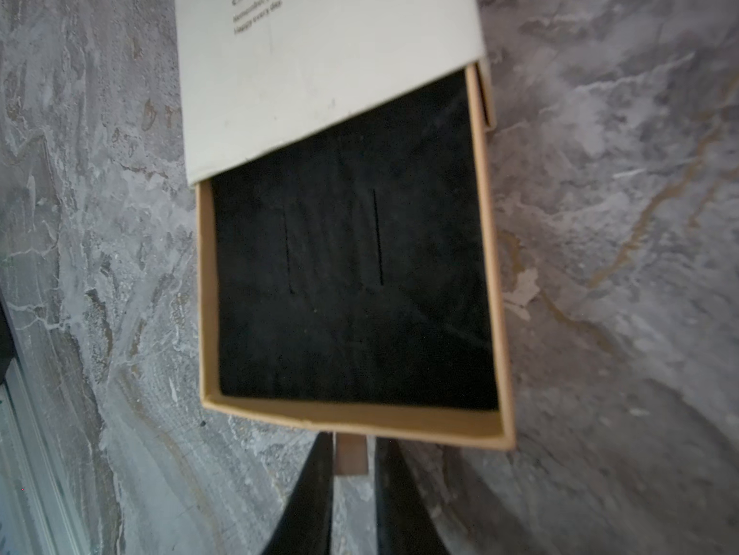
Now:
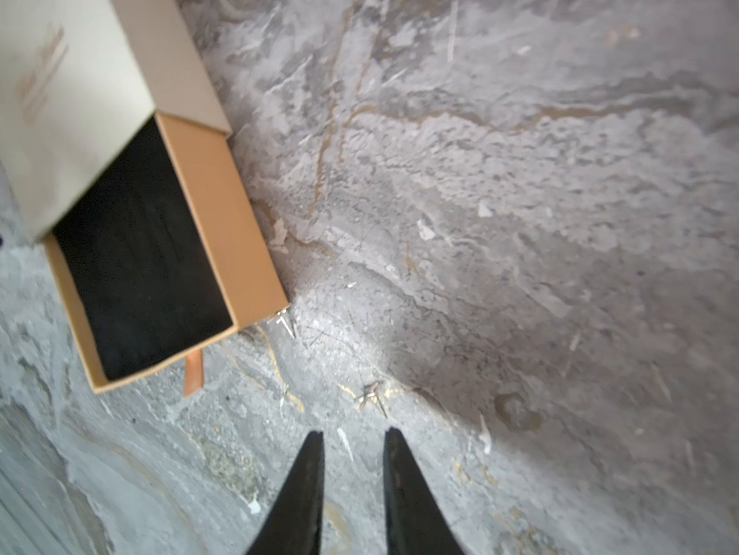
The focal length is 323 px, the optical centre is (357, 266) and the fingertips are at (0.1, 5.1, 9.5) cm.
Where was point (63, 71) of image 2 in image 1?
out of view
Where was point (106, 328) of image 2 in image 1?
[240, 324]
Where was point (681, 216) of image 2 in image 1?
out of view
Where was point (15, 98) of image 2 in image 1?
out of view
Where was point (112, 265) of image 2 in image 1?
[275, 247]
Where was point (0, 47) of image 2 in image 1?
out of view
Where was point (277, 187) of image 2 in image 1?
[545, 224]
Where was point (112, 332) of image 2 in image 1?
[245, 332]
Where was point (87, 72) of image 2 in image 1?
out of view
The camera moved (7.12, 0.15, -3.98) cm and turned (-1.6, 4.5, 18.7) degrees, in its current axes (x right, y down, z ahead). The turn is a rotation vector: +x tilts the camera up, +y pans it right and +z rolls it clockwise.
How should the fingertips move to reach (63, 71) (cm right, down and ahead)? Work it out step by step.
Match in image 1: out of view, so can't triangulate
Estimated depth ≈ 11.9 cm
Right of the camera ≈ -10.8 cm
Down from the camera ≈ -6.7 cm
Offset = (right, down, depth) − fingertips = (-10.8, -6.7, 11.9) − (0.1, 5.1, 9.5) = (-10.9, -11.8, 2.4) cm
Between the fingers? no
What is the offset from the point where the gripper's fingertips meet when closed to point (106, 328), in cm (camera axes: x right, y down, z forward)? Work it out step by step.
Match in image 1: (240, 324)
Lens distortion: small
Corrected for the turn = (240, 324) rotated by (1.6, -4.5, -18.7) degrees = (236, 356)
Disparity in x = 236 − 106 = 130 px
Pixels from centre = 236 − 357 = -121 px
Depth = (focal length × move right − pixels from centre × move ahead) ÷ disparity = (323 × 7.12 − (-121) × (-3.98)) ÷ 130 = (2299.76 − 481.58) ÷ 130 = 1818.18 ÷ 130 = 14.0 cm
Right of the camera ≈ -10.8 cm
Down from the camera ≈ 2.5 cm
Offset = (right, down, depth) − fingertips = (-10.8, 2.5, 14.0) − (0.1, 5.1, 9.5) = (-10.9, -2.6, 4.5) cm
Between the fingers? no
